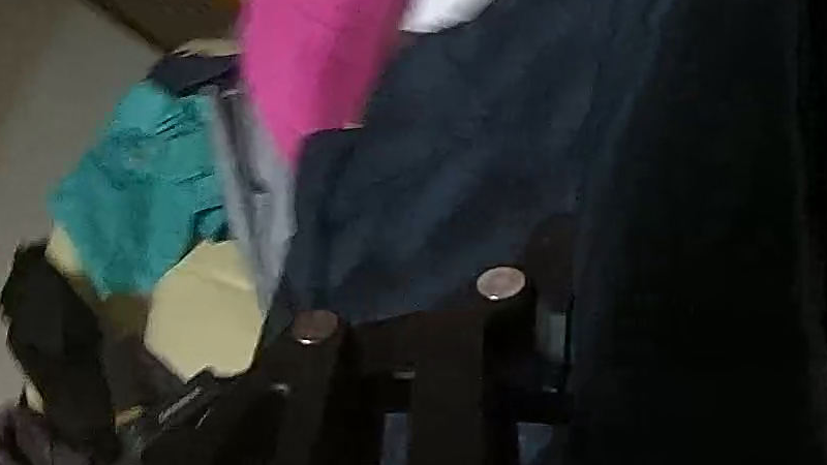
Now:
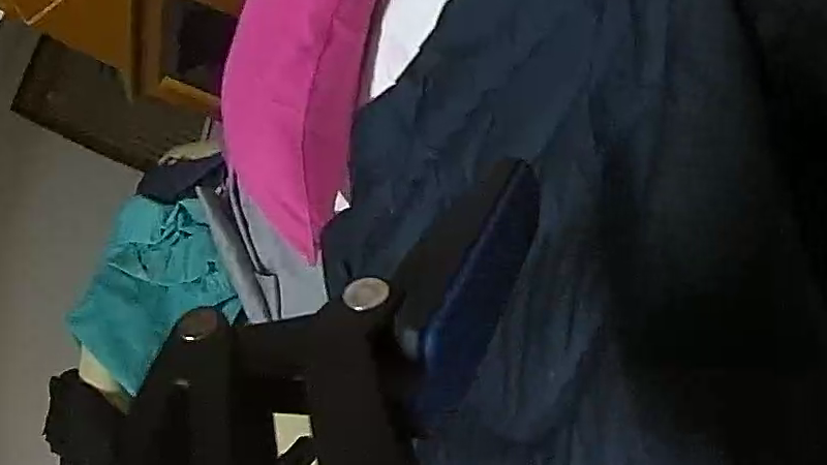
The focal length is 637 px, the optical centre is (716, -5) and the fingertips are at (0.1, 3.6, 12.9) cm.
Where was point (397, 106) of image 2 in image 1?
[451, 48]
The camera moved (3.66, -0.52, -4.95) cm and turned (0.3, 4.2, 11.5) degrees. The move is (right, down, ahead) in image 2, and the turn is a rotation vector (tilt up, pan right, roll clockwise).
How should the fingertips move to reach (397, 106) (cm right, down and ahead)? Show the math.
Match in image 1: (451, 48)
Lens distortion: too large to triangulate
Depth by eye: about 31.9 cm
Right of the camera: about -17.8 cm
Down from the camera: about 6.2 cm
From the fingertips = (right, down, depth) - fingertips = (-17.8, 6.2, 31.9) - (0.1, 3.6, 12.9) = (-17.9, 2.6, 19.0) cm
Between the fingers? no
